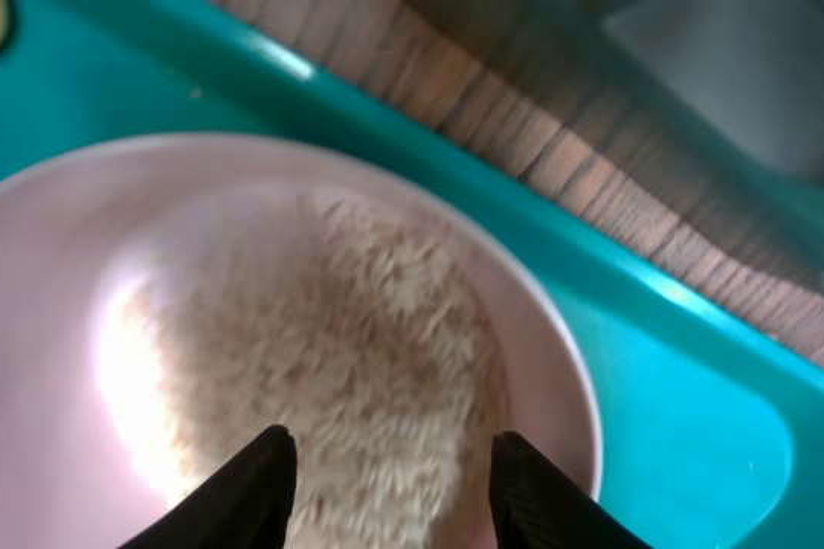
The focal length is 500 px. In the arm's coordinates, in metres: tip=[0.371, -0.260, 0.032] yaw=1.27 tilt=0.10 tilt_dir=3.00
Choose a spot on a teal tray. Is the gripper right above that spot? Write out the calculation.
Teal tray: pixel (745, 435)
Spot straight below the gripper: (391, 400)
Error right in the image ≈ 0.101 m
Error up in the image ≈ -0.026 m
Image right, in the arm's axes = (cos(yaw), sin(yaw)) = (cos(1.27), sin(1.27)) = (0.296, 0.955)
Image up, in the arm's axes = (-sin(yaw), cos(yaw)) = (-0.955, 0.296)
Move = error right × image right + error up × image up = 0.101 × (0.296, 0.955) + (-0.026) × (-0.955, 0.296) = (0.055, 0.089) m
Goal = tip + move = (0.371, -0.260) + (0.055, 0.089) = (0.426, -0.171) m
Distance to move = √(0.055² + 0.089²) = 0.105 m
Lined up (within 0.02 m)? 0.105 ≥ 0.02, so no
